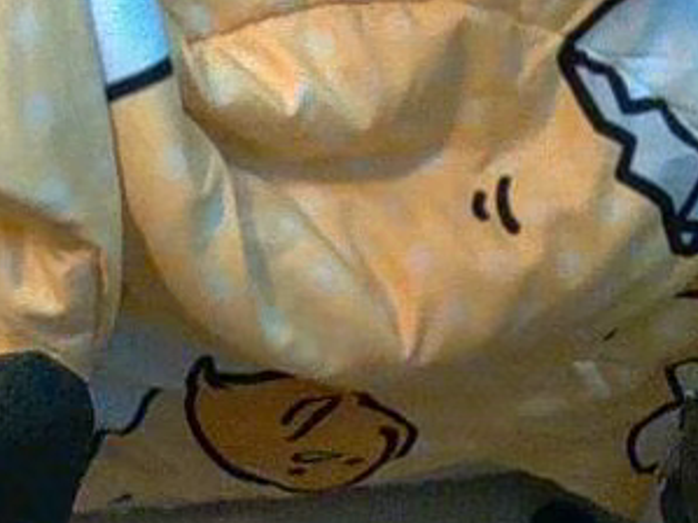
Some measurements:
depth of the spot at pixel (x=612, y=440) I'd say 659 millimeters.
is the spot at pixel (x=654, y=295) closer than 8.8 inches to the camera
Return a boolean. False
